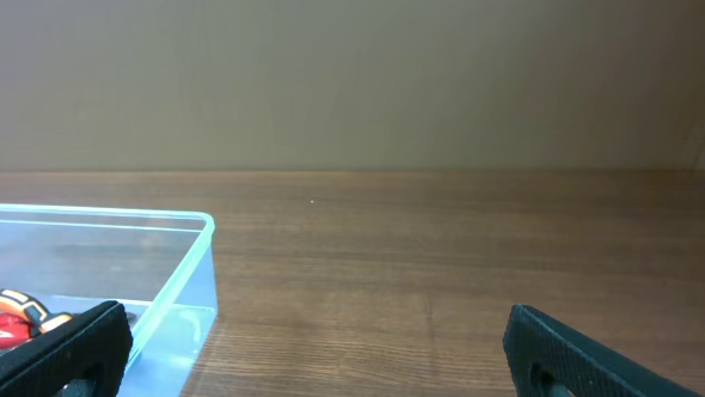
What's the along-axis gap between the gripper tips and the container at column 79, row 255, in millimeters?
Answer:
224 millimeters
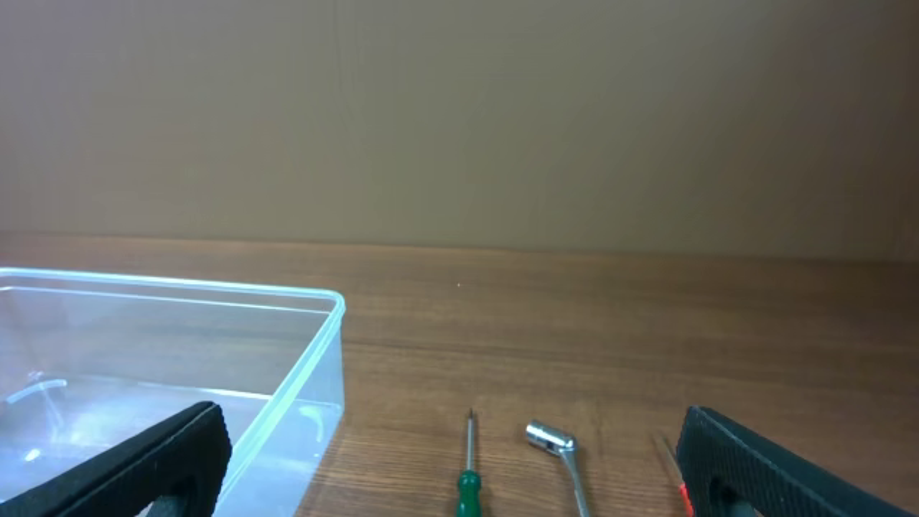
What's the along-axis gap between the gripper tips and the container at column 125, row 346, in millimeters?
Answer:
237 millimeters
